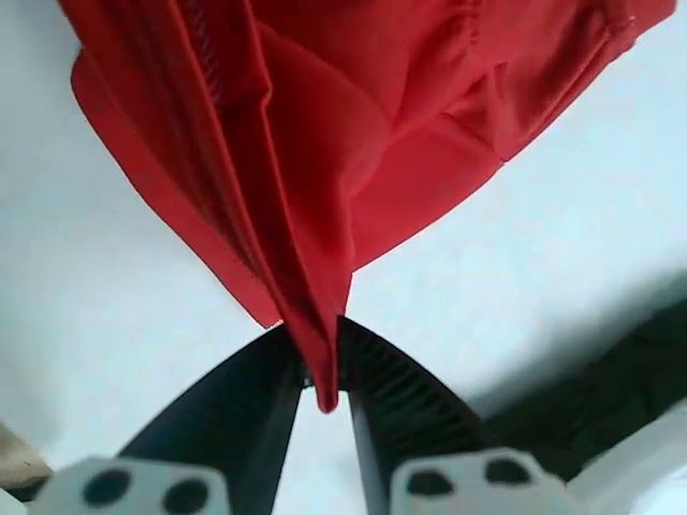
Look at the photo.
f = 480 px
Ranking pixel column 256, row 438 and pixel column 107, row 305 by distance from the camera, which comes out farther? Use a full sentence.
Between pixel column 256, row 438 and pixel column 107, row 305, the greater distance from the camera belongs to pixel column 107, row 305.
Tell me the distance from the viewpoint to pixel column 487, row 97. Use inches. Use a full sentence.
The range from the camera to pixel column 487, row 97 is 6.3 inches.
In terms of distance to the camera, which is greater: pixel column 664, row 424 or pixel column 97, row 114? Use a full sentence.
Looking at pixel column 664, row 424 and pixel column 97, row 114, the one further back is pixel column 664, row 424.
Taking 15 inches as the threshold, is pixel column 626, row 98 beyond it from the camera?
no
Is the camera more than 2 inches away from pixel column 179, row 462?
yes
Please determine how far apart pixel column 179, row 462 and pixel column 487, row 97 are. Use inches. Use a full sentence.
The estimated distance from pixel column 487, row 97 to pixel column 179, row 462 is 5.5 inches.
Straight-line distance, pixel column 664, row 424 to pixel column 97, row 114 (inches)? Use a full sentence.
Between pixel column 664, row 424 and pixel column 97, row 114, the distance is 8.9 inches.
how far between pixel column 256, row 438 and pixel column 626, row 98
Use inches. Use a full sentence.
A string stretched from pixel column 256, row 438 to pixel column 626, row 98 would measure 6.7 inches.
